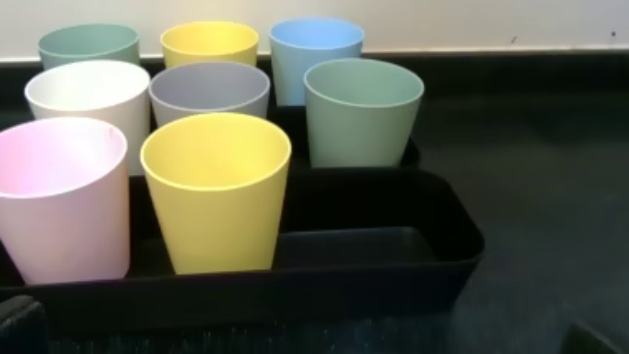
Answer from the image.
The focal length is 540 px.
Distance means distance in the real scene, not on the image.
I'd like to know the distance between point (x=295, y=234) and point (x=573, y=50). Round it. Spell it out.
Thirty-five centimetres
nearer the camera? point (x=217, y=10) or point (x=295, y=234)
Point (x=295, y=234)
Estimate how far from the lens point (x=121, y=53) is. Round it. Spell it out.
Thirty-seven centimetres
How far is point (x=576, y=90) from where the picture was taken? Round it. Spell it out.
Fifty-four centimetres
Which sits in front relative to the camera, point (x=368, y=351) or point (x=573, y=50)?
Point (x=368, y=351)
